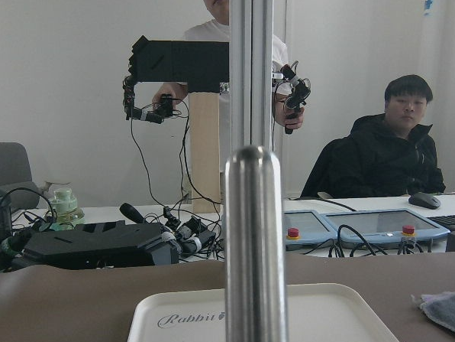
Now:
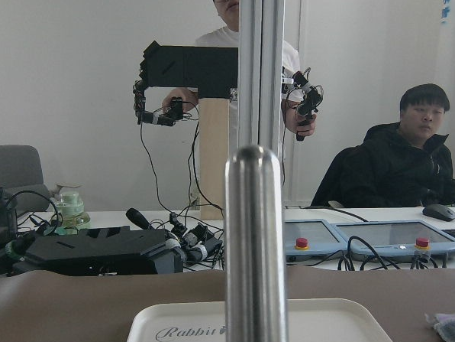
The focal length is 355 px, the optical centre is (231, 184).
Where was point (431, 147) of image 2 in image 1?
[416, 137]
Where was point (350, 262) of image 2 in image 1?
[340, 250]
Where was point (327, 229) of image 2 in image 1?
[318, 219]
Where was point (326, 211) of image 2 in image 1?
[315, 202]
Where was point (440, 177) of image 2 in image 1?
[425, 166]
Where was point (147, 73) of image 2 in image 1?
[136, 68]
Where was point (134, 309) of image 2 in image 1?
[135, 299]
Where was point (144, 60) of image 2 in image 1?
[133, 55]
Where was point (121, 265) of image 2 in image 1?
[118, 258]
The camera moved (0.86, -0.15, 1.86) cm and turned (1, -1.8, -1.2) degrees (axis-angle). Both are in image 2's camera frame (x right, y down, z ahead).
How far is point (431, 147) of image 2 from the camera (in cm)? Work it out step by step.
Same point in image 1: (416, 137)
Lens distortion: small
Corrected for the turn = (416, 137) rotated by (-1, 1.8, 1.2) degrees = (431, 147)
Disparity in x = 431 - 431 = 0 px, too small to triangulate
Depth by eye ≈ 165.2 cm
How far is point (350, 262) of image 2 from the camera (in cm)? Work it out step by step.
Same point in image 1: (340, 250)
Lens distortion: small
Corrected for the turn = (340, 250) rotated by (-1, 1.8, 1.2) degrees = (351, 260)
Disparity in y = 260 - 262 = -2 px, too small to triangulate
Depth by eye ≈ 72.4 cm
